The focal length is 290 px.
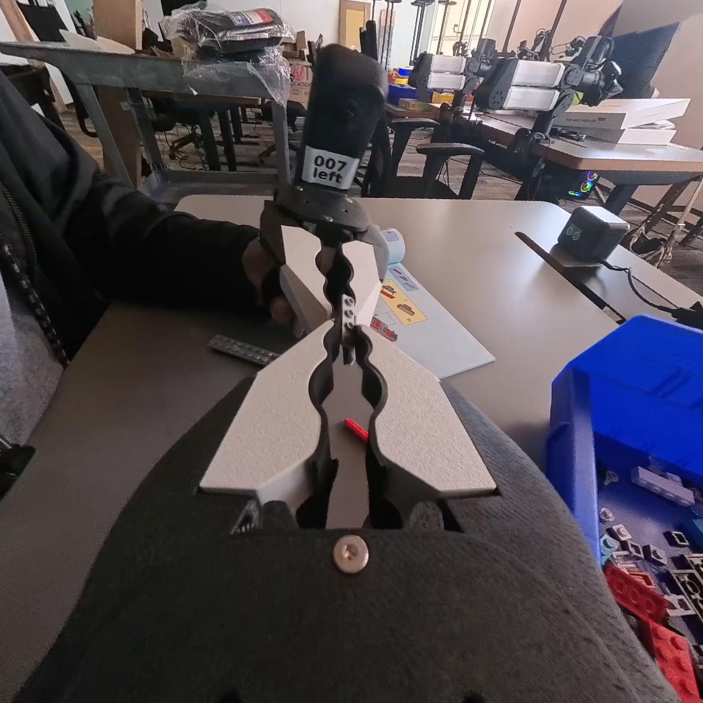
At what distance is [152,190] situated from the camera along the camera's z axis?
192.8cm

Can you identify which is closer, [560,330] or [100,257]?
[100,257]

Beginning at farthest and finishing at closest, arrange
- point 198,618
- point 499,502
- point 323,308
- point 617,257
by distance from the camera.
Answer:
point 617,257 → point 323,308 → point 499,502 → point 198,618

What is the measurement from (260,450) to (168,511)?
2.1 cm

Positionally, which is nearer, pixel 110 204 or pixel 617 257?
pixel 110 204

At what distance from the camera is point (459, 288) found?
1.265 feet

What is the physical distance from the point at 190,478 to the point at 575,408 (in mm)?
229

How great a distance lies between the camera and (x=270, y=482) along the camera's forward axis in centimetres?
6.5

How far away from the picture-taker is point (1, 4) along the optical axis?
3.632 meters

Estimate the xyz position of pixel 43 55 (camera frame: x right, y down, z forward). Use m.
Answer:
(-1.262, -1.211, 1.208)

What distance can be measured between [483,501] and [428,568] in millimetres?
21

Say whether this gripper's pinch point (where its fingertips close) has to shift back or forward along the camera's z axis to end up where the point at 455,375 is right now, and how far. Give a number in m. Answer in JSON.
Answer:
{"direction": "forward", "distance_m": 0.129}

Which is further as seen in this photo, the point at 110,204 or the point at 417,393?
the point at 110,204

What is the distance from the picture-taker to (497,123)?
1.320 meters

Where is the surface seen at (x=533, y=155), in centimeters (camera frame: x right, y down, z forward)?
(66.6, -72.0, 108.1)

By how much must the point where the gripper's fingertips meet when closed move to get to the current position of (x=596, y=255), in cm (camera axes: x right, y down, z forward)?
(37.3, -13.2, 29.4)

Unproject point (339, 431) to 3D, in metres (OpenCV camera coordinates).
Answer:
(-0.009, 0.063, 0.232)

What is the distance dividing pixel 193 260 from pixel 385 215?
0.359 metres

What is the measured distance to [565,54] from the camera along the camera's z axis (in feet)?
10.176

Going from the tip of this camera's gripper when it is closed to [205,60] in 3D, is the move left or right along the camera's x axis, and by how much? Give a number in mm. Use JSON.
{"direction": "left", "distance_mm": 628}

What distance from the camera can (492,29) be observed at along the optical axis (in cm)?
426.6

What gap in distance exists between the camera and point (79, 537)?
17.3 cm

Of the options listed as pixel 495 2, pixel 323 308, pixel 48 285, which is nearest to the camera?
pixel 323 308

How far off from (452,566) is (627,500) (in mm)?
248

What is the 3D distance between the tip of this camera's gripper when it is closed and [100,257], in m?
0.312

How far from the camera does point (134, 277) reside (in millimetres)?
310

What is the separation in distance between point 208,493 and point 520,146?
57.62 inches
